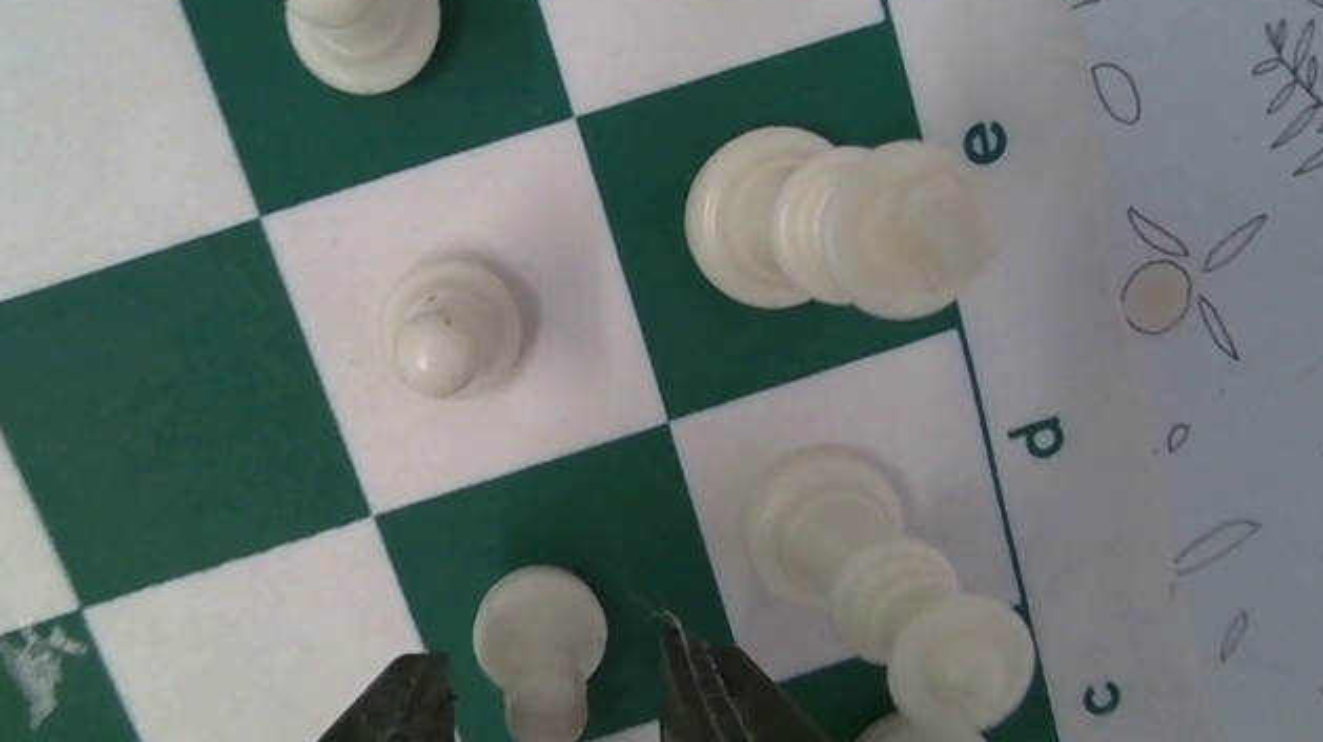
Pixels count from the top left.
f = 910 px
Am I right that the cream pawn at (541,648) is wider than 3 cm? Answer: nope
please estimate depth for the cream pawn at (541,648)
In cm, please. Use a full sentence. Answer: The depth of the cream pawn at (541,648) is 10.4 cm.
